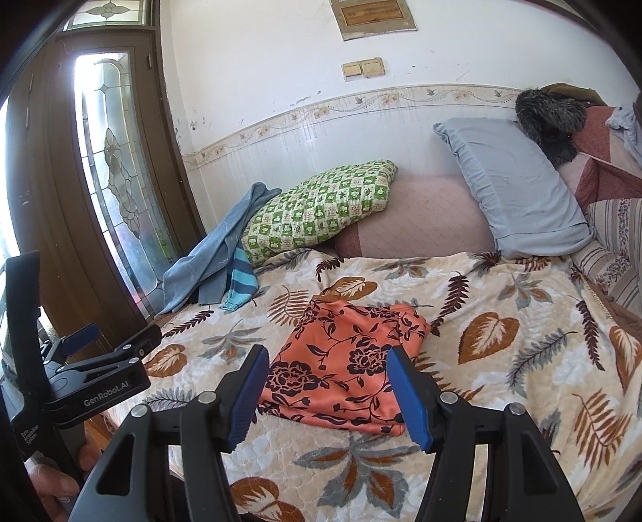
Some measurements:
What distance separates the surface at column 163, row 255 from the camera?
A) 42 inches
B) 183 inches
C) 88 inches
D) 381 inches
A
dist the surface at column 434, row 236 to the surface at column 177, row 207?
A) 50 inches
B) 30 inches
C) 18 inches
A
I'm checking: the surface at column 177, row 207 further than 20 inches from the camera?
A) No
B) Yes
B
